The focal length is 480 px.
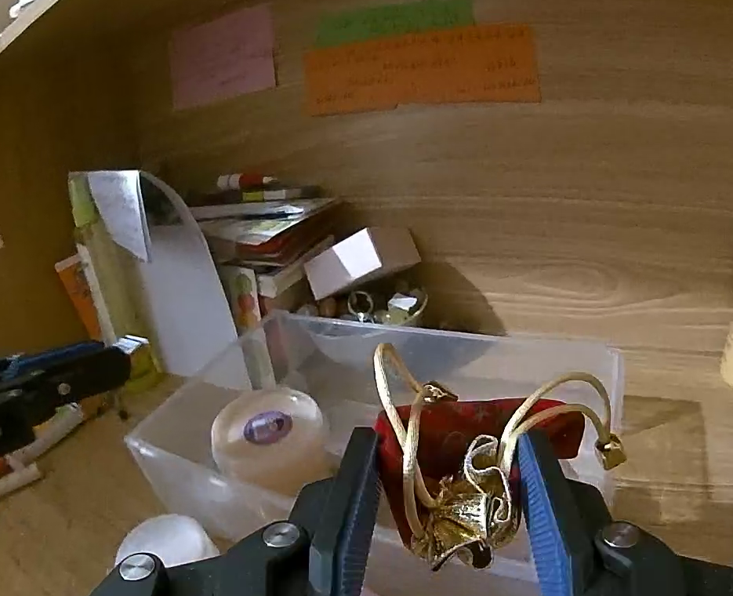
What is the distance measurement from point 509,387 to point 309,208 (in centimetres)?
21.0

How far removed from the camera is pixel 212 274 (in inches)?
14.83

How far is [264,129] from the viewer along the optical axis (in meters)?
0.451

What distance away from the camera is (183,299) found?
1.356 ft

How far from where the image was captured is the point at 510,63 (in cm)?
32.6

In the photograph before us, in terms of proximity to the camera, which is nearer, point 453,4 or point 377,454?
point 377,454

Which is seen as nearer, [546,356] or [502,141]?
[546,356]

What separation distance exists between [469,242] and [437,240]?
0.029 meters

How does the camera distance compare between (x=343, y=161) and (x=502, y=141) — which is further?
(x=343, y=161)

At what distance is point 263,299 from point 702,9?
0.410 metres

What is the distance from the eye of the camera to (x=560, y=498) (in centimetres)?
8.2

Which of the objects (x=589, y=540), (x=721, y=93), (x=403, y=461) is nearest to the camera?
(x=589, y=540)

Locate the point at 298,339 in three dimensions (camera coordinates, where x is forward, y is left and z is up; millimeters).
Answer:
(378, 54, -32)

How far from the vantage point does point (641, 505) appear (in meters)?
0.231

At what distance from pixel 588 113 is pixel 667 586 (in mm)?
341

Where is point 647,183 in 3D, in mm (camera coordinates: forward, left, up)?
(315, -209, 90)

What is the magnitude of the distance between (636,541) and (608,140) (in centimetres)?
32.7

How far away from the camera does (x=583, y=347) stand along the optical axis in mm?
266

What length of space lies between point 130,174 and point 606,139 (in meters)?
0.348

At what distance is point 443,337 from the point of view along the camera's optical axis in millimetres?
309

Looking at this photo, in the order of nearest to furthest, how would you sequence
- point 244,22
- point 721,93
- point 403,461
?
point 403,461 < point 721,93 < point 244,22

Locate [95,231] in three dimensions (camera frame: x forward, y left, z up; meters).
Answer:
(0.394, 0.252, 0.062)

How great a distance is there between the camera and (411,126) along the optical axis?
387 millimetres
